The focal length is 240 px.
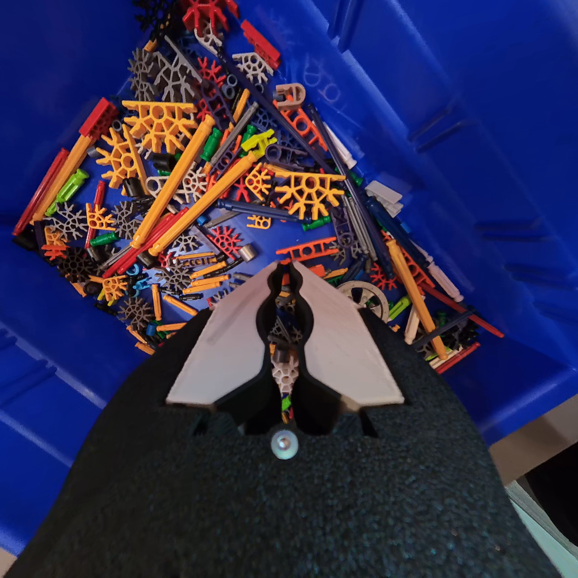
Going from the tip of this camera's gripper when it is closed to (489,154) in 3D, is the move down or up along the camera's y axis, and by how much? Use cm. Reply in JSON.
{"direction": "up", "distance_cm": 2.6}

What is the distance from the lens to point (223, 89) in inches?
5.03

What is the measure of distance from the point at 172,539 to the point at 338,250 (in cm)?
13.8

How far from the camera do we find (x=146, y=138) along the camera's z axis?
131 mm

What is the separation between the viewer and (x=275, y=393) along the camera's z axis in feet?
0.560

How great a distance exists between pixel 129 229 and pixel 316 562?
0.558 ft

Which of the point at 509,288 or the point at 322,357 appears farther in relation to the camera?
the point at 509,288

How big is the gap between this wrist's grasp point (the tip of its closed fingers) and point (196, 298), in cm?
6.7

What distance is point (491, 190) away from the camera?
83mm

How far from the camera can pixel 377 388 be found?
6.7 cm

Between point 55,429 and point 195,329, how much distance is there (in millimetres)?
91

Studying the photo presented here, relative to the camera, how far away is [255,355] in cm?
7.6

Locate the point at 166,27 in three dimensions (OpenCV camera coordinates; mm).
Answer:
(-60, -128, 119)

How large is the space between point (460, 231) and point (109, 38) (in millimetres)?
188

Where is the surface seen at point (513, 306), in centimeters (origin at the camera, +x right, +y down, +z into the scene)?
(11.4, 0.9, 12.3)

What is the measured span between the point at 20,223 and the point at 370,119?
203mm

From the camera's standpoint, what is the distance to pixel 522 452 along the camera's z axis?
194 millimetres

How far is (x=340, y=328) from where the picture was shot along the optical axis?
3.39 inches

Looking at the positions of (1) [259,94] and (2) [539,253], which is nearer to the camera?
(2) [539,253]

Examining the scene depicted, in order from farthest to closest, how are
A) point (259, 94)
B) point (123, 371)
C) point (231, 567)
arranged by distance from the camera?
point (123, 371), point (259, 94), point (231, 567)

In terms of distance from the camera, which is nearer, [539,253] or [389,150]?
[539,253]

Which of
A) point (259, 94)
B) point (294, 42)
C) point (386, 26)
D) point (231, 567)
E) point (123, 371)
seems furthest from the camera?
point (123, 371)

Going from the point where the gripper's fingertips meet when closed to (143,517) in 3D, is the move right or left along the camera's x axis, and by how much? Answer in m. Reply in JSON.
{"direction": "left", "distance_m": 0.025}

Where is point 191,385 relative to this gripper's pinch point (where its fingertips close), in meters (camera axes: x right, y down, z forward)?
(-0.027, 0.042, -0.084)

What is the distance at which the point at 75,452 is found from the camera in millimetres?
110

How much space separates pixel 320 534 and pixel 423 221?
0.136 metres

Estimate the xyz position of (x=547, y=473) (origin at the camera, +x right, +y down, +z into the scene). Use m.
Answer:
(0.304, 0.217, 0.285)
